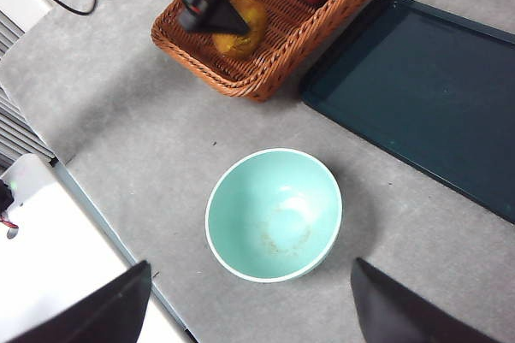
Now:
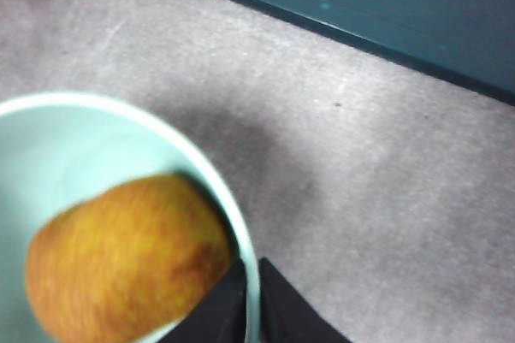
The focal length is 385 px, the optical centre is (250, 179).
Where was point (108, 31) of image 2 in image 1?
[294, 134]
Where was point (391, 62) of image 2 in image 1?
[417, 171]
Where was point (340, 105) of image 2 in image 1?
[391, 184]
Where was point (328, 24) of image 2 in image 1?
[392, 149]
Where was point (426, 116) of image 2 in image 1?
[429, 196]
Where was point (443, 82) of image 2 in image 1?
[440, 184]
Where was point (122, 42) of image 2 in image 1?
[300, 140]
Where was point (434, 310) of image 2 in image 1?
[414, 278]
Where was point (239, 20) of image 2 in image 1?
[353, 140]
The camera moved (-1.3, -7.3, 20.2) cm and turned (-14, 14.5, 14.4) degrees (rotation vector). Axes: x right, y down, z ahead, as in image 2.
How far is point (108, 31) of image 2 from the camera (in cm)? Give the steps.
Same point in image 1: (294, 134)
Lens distortion: small
Without the rotation = (294, 134) rotated by (14, -14.5, -14.4) degrees = (170, 36)
Parallax in x = 170 - 108 = 62 px
Pixels from centre = 170 - 250 = -80 px
Depth = (focal length * move right - pixels from centre * move ahead) / parallax = (385 * (-1.3) - (-80) * 20.2) / 62 = (-500.5 - (-1616)) / 62 = 1115.5 / 62 = 18.0 cm
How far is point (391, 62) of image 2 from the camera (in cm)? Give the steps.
Same point in image 1: (417, 171)
Lens distortion: small
Without the rotation = (417, 171) rotated by (14, -14.5, -14.4) degrees = (298, 50)
Parallax in x = 298 - 391 = -93 px
Pixels from centre = 298 - 250 = 48 px
Depth = (focal length * move right - pixels from centre * move ahead) / parallax = (385 * (-1.3) - 48 * 20.2) / (-93) = (-500.5 - 969.6) / (-93) = -1470.1 / (-93) = 15.8 cm
